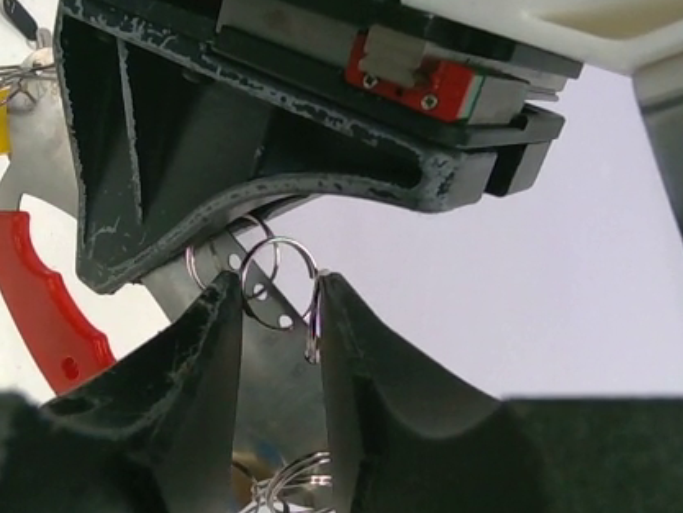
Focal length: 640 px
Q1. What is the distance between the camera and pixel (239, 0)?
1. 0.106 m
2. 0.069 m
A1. 1.

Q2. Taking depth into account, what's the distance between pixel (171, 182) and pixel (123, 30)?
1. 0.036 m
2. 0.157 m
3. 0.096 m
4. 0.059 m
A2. 1.

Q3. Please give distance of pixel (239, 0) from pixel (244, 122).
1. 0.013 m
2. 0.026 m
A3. 2.

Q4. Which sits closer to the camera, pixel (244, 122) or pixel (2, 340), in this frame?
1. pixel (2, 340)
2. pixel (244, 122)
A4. 2.

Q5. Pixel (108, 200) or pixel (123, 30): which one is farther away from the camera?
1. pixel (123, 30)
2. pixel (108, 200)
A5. 2.

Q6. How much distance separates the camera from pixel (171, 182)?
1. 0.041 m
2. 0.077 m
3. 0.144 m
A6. 3.

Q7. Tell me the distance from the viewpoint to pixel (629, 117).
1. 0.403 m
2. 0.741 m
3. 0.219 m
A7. 2.

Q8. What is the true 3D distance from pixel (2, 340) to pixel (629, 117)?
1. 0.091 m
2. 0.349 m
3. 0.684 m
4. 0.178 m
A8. 3.

